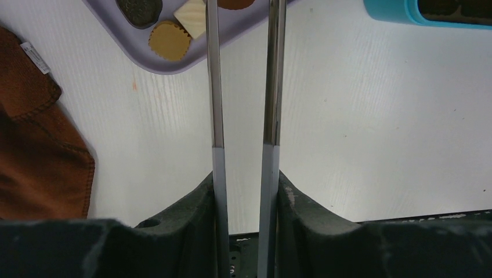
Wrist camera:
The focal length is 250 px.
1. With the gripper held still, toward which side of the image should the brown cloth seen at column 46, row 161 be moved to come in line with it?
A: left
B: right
B
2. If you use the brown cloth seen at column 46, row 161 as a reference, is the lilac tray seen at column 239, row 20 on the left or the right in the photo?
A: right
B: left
A
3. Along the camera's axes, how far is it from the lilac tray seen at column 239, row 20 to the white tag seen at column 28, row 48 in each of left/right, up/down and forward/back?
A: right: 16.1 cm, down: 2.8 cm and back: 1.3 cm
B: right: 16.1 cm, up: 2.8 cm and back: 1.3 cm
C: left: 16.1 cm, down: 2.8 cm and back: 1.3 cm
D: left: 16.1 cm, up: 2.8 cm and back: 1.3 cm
C
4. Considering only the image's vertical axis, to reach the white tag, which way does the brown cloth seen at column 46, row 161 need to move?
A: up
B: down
A
